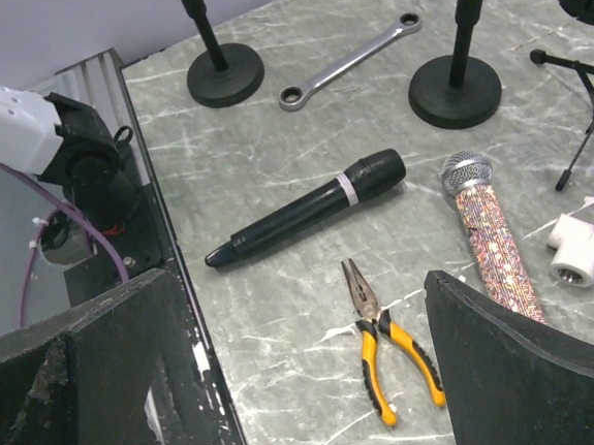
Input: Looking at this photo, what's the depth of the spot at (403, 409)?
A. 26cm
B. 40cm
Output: B
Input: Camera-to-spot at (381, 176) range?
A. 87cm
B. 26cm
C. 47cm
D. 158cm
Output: C
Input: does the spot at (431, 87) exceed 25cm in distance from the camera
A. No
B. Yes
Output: B
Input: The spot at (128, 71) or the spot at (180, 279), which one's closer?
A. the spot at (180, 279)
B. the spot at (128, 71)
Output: A
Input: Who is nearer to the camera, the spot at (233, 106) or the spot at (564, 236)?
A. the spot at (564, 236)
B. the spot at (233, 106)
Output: A
